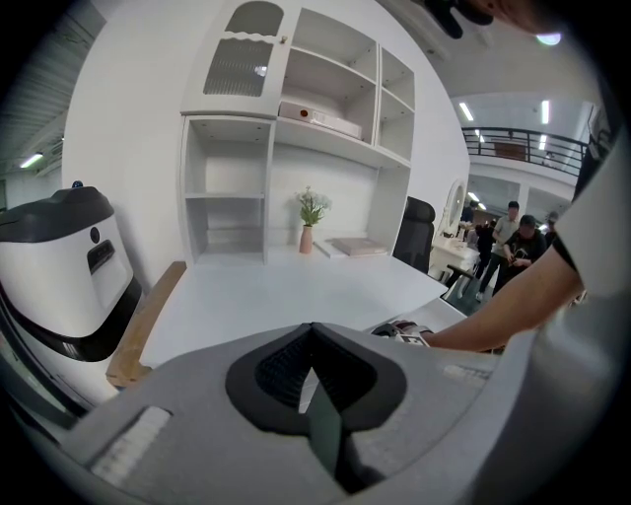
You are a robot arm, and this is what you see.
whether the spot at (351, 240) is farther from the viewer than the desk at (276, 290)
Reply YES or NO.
YES
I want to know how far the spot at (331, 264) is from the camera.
Looks like 62.7 cm.
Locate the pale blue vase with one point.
There isn't a pale blue vase in this view.
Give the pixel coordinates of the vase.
(307, 240)
